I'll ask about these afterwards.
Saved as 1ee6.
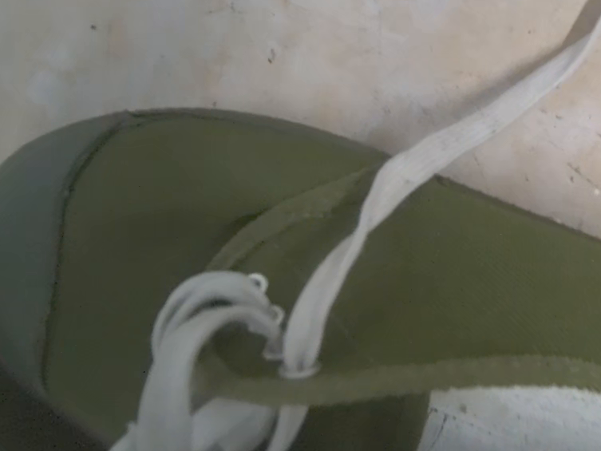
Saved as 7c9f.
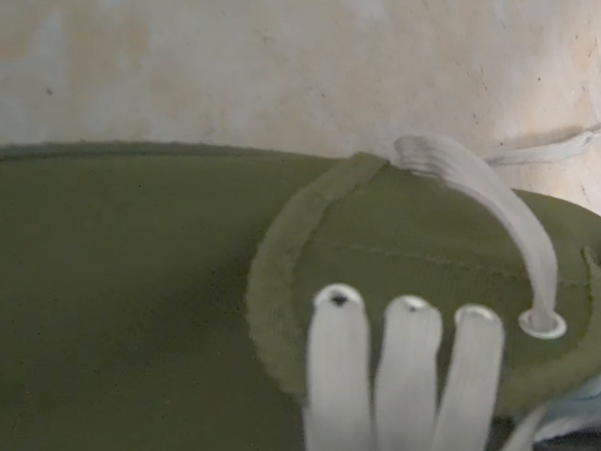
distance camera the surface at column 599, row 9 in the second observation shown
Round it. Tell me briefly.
Somewhere near 25 centimeters.

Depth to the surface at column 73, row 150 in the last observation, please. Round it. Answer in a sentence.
I'd estimate 14 centimeters.

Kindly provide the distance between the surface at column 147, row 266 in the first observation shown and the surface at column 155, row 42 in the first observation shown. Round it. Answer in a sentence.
It's about 8 centimeters.

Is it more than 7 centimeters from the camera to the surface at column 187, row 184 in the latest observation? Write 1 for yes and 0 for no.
1

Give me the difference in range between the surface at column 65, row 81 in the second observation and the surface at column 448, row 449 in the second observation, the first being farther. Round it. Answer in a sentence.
The surface at column 65, row 81 in the second observation is 5 centimeters farther back.

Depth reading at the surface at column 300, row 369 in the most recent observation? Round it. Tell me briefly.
Depth: 10 centimeters.

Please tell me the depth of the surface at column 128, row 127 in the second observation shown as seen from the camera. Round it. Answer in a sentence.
The camera is 14 centimeters from the surface at column 128, row 127 in the second observation shown.

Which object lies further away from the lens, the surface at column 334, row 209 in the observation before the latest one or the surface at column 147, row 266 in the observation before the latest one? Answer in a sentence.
That would be the surface at column 147, row 266 in the observation before the latest one.

